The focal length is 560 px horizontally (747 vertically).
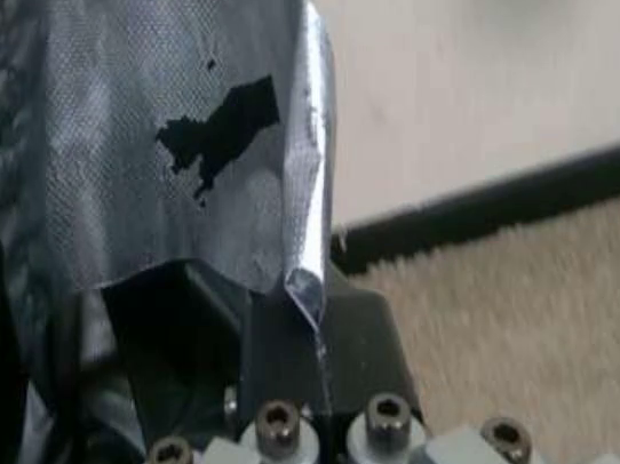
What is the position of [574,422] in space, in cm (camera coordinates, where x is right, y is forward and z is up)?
(21.5, 47.2, -11.7)

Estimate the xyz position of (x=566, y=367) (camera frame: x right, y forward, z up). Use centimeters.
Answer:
(21.9, 49.7, -8.8)

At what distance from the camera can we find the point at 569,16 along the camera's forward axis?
0.528 m

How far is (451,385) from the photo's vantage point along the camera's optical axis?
20.18 inches

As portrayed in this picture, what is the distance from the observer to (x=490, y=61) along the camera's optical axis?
0.540 meters

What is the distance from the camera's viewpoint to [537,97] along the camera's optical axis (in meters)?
0.573

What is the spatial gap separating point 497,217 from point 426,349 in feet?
0.427

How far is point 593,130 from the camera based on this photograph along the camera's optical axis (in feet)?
1.984

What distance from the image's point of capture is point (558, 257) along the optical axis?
21.80 inches

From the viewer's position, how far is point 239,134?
138 mm

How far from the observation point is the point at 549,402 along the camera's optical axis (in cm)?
48.4

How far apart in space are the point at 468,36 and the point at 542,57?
0.082 metres

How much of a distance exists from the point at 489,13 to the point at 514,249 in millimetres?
175

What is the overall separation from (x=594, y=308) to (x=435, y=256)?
146 mm

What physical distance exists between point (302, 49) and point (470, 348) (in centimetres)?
43.3

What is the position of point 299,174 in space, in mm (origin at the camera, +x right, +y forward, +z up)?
(-3, 131, 10)

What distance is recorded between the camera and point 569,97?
0.579m
